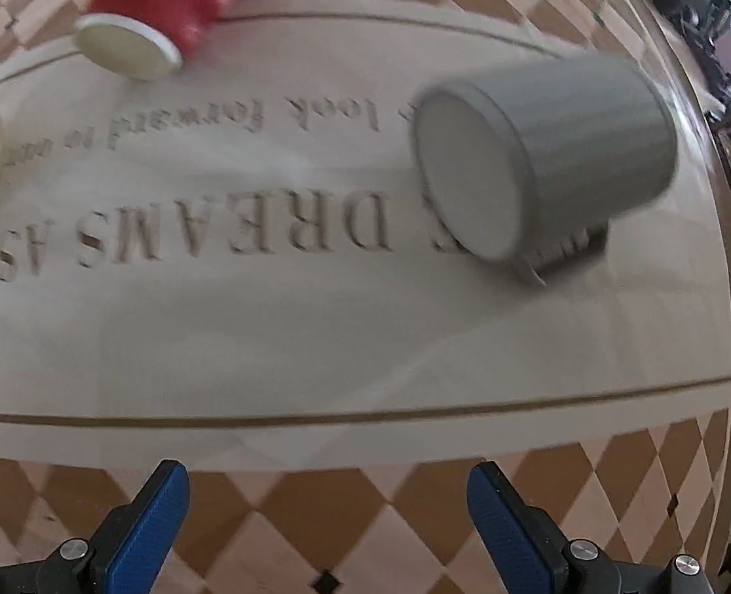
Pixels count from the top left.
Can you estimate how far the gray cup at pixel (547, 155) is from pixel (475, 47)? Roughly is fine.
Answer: 128 millimetres
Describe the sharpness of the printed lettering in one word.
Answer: Blurry
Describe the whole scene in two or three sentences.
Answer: A gray cylindrical object lies on a pale sheet printed with upside-down text, and part of a red object with a whitish end shows at the top left. The surface around the sheet has a brown and beige diamond pattern. Two blue and black gripper fingers reach in from the bottom edge.
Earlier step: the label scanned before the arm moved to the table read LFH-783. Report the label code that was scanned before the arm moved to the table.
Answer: The scanned label code was LFH-783.
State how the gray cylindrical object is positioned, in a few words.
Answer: Lying on its side
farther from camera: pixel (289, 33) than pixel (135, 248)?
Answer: Yes
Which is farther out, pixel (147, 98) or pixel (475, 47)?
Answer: Pixel (475, 47)
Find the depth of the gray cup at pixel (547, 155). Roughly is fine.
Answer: 116 millimetres
